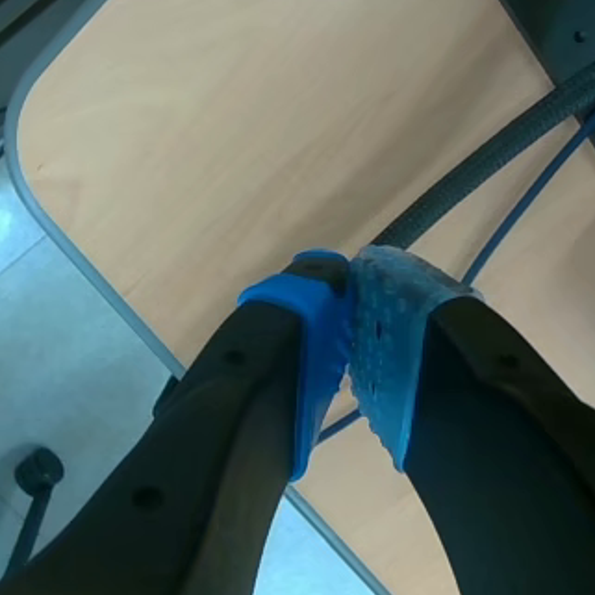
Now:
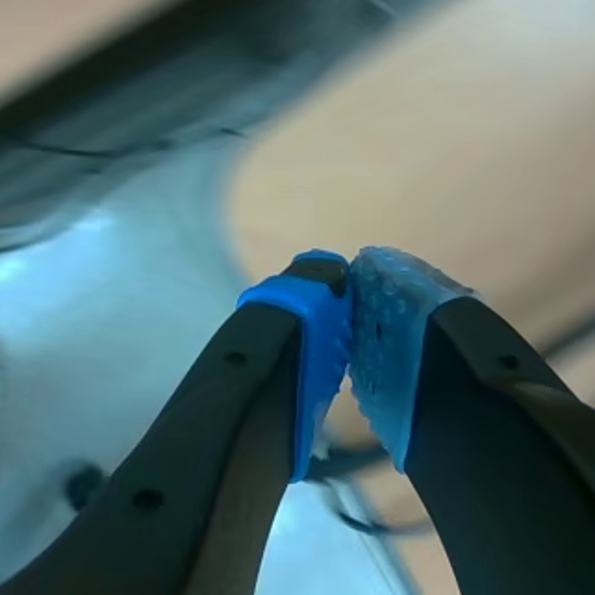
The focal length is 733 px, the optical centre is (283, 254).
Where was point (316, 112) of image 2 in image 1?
[99, 39]
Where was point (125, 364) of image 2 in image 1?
[48, 341]
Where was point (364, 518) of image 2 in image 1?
hidden
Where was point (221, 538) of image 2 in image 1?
on the gripper
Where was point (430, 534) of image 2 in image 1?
hidden
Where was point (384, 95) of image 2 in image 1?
[167, 7]
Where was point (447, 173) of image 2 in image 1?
[251, 79]
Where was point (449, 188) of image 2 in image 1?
[256, 94]
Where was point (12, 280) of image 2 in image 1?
out of view
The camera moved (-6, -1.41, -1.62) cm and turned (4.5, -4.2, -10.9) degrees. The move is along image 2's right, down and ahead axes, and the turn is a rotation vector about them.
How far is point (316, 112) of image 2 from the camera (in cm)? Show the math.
Same point in image 1: (99, 39)
Lens distortion: small
With the camera's turn undone = (99, 39) rotated by (-4.5, 4.2, 10.9) degrees = (195, 78)
Shift in x = 195 - 316 = -121 px
Pixels from centre = 195 - 283 = -88 px
Depth = (focal length · move right - pixels from centre · move ahead) / shift = (733 · (-6) - (-88) · (-1.62)) / (-121) = (-4398 - 142.56) / (-121) = -4540.56 / (-121) = 37.5 cm
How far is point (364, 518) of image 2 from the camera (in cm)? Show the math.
Same point in image 1: hidden, so can't triangulate
Estimated depth ≈ 41.4 cm
